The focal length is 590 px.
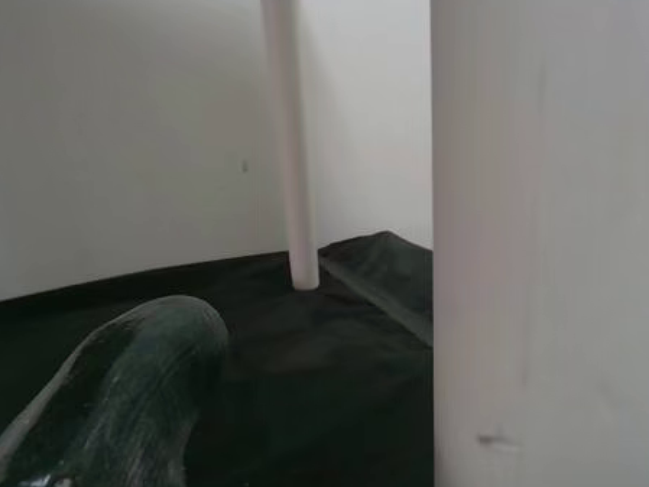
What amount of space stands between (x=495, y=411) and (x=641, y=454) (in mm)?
15

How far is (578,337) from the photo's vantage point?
2.37 inches

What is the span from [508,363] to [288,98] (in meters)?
0.445

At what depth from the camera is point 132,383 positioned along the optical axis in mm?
67

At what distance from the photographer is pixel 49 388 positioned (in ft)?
0.216

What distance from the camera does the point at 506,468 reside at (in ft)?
0.212

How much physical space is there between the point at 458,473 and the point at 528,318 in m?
0.021

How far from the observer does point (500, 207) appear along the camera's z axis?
0.062 metres

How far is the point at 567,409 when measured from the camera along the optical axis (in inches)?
2.42

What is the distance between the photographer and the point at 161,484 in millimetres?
69

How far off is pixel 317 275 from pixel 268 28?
25.0 centimetres

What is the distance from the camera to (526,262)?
0.061 metres

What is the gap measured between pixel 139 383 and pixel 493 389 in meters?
0.041

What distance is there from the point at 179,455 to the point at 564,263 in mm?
53

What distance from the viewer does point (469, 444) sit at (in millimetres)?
67

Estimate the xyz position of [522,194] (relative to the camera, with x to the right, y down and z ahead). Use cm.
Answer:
(2.1, -0.5, 6.0)

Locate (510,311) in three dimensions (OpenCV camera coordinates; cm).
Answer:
(2.0, 0.7, 6.3)

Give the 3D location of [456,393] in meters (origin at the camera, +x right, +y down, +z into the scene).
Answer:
(0.016, 0.018, 0.069)
